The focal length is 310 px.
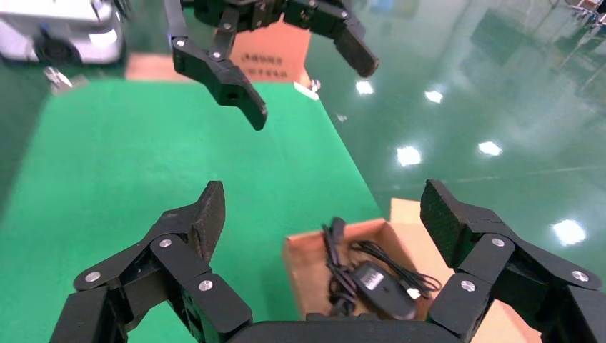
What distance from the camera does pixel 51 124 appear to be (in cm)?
54.6

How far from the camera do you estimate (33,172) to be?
0.48 metres

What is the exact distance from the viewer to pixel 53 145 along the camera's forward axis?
0.52 m
